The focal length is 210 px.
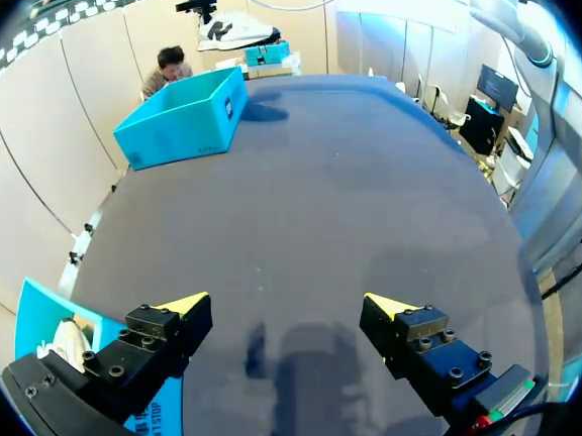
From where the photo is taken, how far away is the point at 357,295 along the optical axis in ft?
0.822

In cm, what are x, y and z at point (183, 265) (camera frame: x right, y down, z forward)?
(-16.5, 7.4, 29.3)

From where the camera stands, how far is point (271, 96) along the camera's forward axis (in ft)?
2.257

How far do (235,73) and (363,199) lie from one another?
1.738 feet

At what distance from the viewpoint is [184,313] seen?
0.079 m

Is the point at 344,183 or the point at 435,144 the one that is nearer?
the point at 344,183

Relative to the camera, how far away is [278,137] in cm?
49.0

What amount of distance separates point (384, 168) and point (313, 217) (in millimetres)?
194

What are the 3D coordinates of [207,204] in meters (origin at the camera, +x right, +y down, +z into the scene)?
(-0.152, -0.025, 0.369)

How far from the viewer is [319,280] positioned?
0.269 meters

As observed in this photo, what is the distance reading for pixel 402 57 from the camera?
1459 mm

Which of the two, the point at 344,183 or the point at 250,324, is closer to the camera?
the point at 250,324

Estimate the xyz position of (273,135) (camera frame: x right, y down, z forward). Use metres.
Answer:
(-0.043, -0.202, 0.497)

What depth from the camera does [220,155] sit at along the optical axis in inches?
18.25

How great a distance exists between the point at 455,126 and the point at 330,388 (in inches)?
96.88

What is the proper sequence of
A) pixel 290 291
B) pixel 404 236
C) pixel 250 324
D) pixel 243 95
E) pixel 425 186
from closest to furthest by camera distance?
pixel 250 324, pixel 290 291, pixel 404 236, pixel 425 186, pixel 243 95

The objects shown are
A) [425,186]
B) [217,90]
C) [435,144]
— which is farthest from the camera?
[435,144]

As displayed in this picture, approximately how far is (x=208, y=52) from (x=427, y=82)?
2.429 meters

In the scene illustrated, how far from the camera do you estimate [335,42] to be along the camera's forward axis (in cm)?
162.7

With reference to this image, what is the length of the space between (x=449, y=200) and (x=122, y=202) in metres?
0.724

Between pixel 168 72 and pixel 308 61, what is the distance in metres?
1.447

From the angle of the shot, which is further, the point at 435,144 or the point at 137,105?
the point at 137,105

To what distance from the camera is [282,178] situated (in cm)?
39.6
